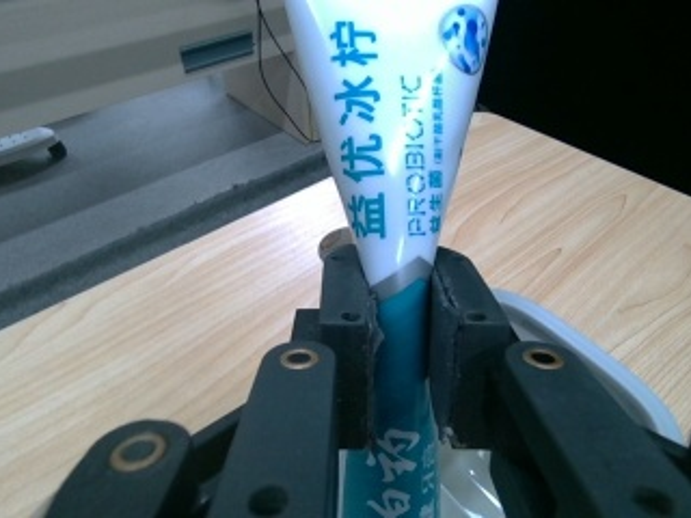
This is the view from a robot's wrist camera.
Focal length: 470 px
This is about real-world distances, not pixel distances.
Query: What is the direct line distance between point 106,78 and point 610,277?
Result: 118.5 cm
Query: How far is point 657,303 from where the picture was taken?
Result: 29.9 cm
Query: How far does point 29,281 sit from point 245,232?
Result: 105.6 cm
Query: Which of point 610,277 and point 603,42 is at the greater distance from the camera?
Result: point 603,42
